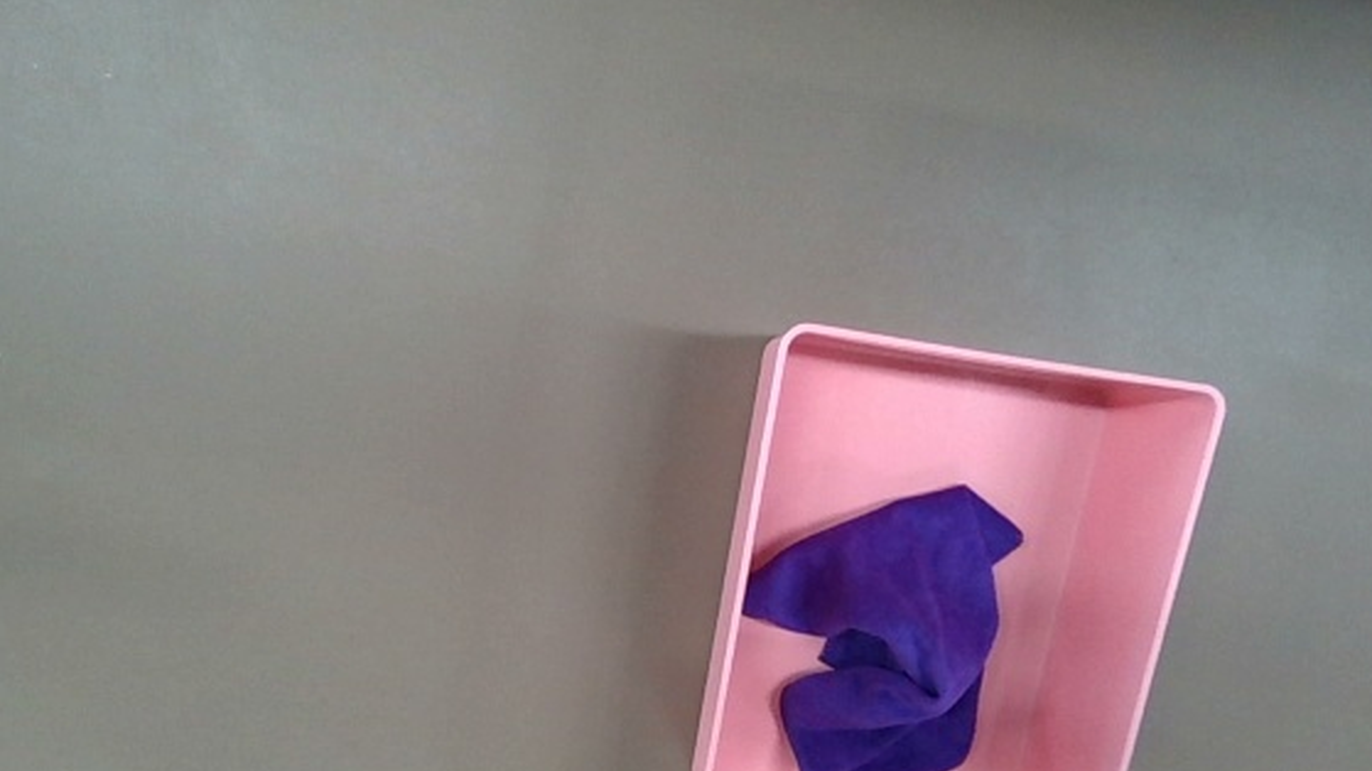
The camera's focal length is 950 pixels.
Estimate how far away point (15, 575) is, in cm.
60.5
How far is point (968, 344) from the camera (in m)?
0.588
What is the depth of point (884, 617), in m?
0.566
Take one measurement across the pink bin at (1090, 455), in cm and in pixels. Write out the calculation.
Physical size ≈ 24.6 cm
Edge pixels: (725, 594), (1153, 667)
Size in the image = √((1153 − 725)² + (667 − 594)²) = 434 px
